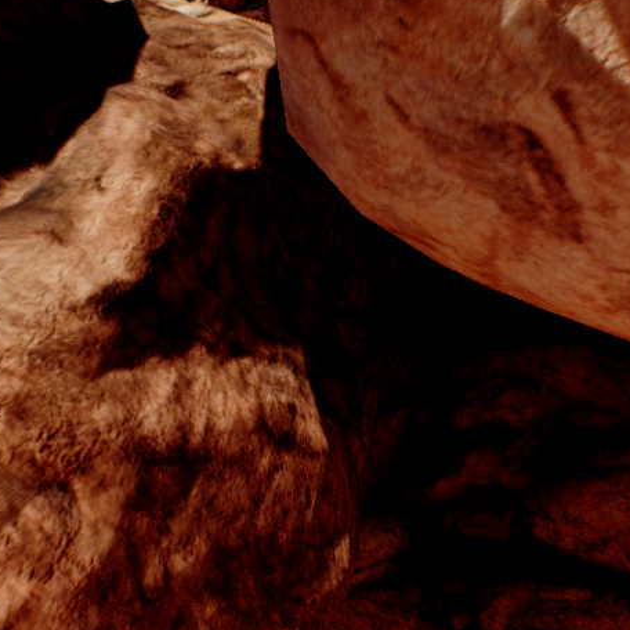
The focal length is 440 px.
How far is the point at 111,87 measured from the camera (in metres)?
6.55

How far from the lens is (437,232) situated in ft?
14.1

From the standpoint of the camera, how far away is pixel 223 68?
24.7ft

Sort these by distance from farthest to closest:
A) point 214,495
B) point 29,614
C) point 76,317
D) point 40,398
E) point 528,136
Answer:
point 214,495, point 76,317, point 40,398, point 29,614, point 528,136

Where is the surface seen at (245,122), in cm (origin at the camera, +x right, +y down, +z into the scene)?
(-105, -300, 698)

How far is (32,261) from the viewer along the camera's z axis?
182 inches

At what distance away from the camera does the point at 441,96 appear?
3324 mm

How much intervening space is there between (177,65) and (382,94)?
16.9 feet

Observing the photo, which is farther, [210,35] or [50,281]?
[210,35]

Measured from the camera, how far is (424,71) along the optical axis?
133 inches

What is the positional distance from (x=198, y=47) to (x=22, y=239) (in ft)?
16.2

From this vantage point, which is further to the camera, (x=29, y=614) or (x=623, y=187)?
(x=29, y=614)

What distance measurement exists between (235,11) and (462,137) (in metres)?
22.4

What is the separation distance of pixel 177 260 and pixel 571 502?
7.33m

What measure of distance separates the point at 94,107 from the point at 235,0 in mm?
18933

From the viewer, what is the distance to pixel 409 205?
4.20 meters

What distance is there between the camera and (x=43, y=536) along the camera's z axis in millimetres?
3803

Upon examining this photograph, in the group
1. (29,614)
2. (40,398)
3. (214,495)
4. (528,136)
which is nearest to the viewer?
(528,136)

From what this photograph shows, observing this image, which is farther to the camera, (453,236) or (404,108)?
(453,236)

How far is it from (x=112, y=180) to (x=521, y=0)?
4.59m

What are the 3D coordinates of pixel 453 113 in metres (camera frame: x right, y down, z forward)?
(1.09, -1.56, 3.33)

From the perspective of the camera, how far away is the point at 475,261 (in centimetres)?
431

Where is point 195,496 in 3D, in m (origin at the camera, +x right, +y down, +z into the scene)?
(-1.28, 2.00, 5.03)
